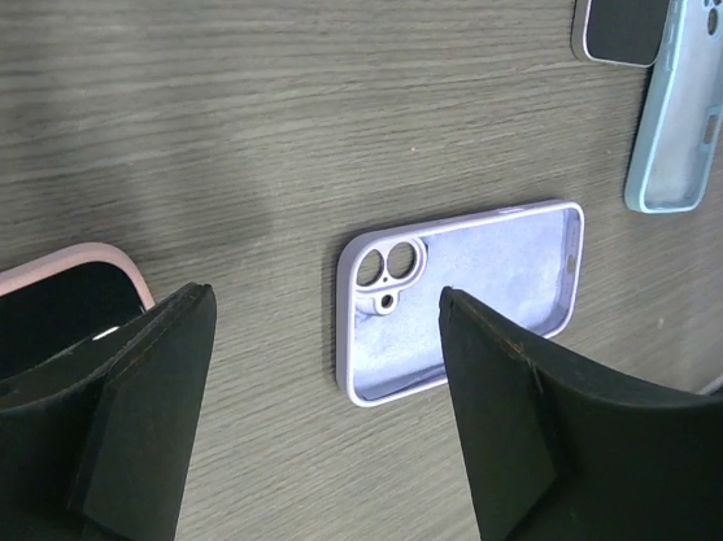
Robot, how far forward along the approach axis is the phone case at [692, 77] from your fingertips (centimetres)? Round it.

19 centimeters

In the left-right direction, how far is the phone case at [692, 77] from the fingers (centimetres)? Round it.

Right by 22 centimeters

